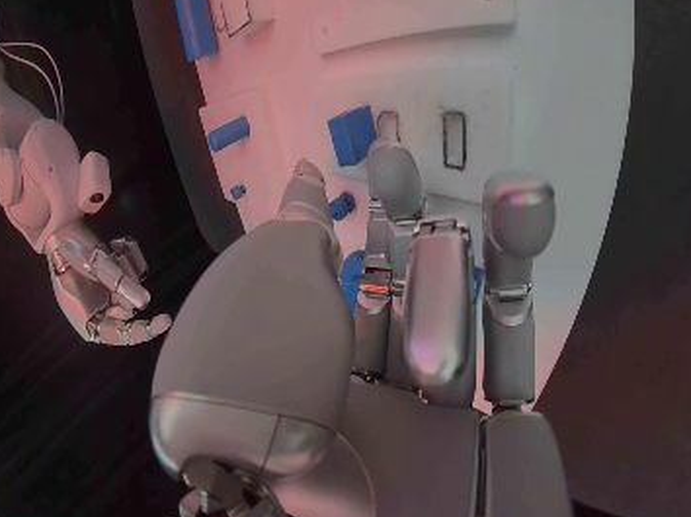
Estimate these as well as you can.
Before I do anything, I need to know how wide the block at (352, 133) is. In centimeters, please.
The width across the block at (352, 133) works out to 2.5 centimeters.
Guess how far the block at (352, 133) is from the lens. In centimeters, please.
Along the camera's viewing axis, the block at (352, 133) is 13.7 centimeters out.
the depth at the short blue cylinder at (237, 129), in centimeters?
From the viewpoint of this photo, the short blue cylinder at (237, 129) is 21.7 centimeters away.
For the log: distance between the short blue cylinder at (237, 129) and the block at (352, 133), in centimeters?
The real-world distance between the short blue cylinder at (237, 129) and the block at (352, 133) is approximately 12.8 centimeters.
